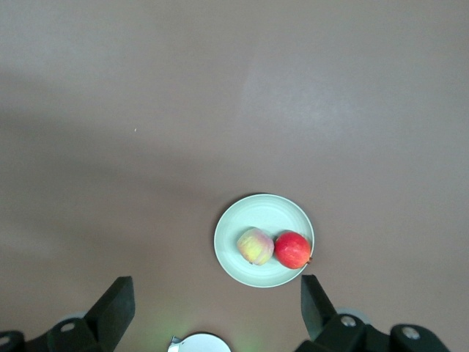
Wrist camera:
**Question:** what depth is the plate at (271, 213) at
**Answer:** 64.4 centimeters

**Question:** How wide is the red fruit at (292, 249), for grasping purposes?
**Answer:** 7.8 centimeters

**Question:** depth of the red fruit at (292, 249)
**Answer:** 59.0 centimeters

